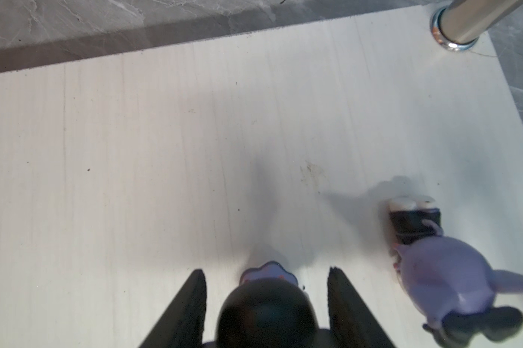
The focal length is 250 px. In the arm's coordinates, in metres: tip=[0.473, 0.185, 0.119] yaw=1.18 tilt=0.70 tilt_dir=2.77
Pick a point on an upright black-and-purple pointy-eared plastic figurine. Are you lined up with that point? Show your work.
Upright black-and-purple pointy-eared plastic figurine: pixel (266, 318)
Spot straight below the gripper: (268, 283)
Gap right in the image ~ 0.000 m
Gap up in the image ~ -0.004 m
Image right, in the arm's axes = (cos(yaw), sin(yaw)) = (cos(1.18), sin(1.18)) = (0.381, 0.925)
Image up, in the arm's axes = (-sin(yaw), cos(yaw)) = (-0.925, 0.381)
Move = gap right * image right + gap up * image up = 0.000 * (0.381, 0.925) + (-0.004) * (-0.925, 0.381) = (0.004, -0.002) m
New position = tip + move = (0.473, 0.185) + (0.004, -0.002) = (0.477, 0.183) m
Distance to move = sqrt(0.004**2 + (-0.002)**2) = 0.004 m
Lined up (within 0.02 m)? 0.004 < 0.02, so yes
